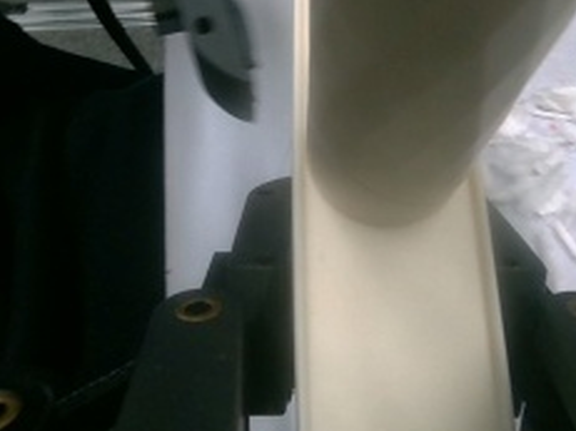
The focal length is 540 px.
**I'm trying to figure out if point (342,203) or point (487,160) is closer to the camera. Which?**
Point (342,203)

**How far back from the lens is point (173,275)? No need to be exact.**
21 centimetres

**Tell me how far into the scene point (549,325) sits, measured from the camera. No need to be exact.**
7 centimetres

**What is the depth value of point (315,155)? No need to be exact.**
9 centimetres

**Depth to point (400,205), please. No need to be exact.**
8 centimetres

**What's the length of the vector from point (173,275) to point (400,205)? No need to be exact.**
14 centimetres

**Please tell me the depth of point (250,245) as seen from the camera. No need to be exact.**
9 centimetres

